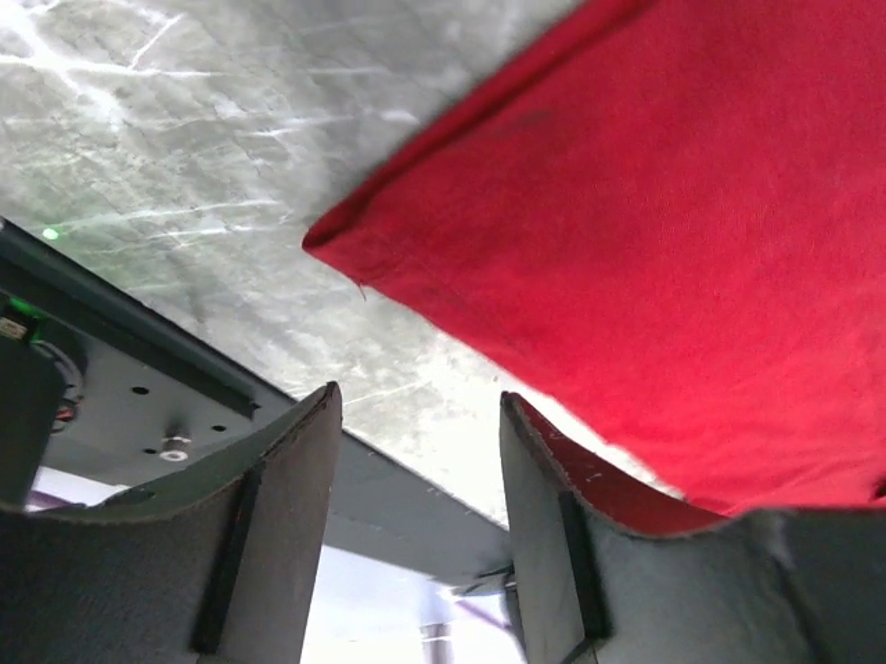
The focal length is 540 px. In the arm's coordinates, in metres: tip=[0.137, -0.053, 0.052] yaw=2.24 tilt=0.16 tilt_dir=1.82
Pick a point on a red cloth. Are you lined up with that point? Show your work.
Red cloth: pixel (641, 220)
Going straight down, the gripper lands at: (404, 281)
Offset right in the picture ≈ 0.074 m
Offset up in the picture ≈ 0.018 m
Picture right, in the arm's axes = (cos(yaw), sin(yaw)) = (cos(2.24), sin(2.24)) = (-0.620, 0.784)
Picture up, in the arm's axes = (-sin(yaw), cos(yaw)) = (-0.784, -0.620)
Move = offset right * picture right + offset up * picture up = 0.074 * (-0.620, 0.784) + 0.018 * (-0.784, -0.620) = (-0.060, 0.047) m
Goal = tip + move = (0.137, -0.053) + (-0.060, 0.047) = (0.077, -0.006) m
Length of the move = sqrt((-0.060)^2 + 0.047^2) = 0.076 m
Lined up (within 0.02 m)? 0.076 >= 0.02, so no
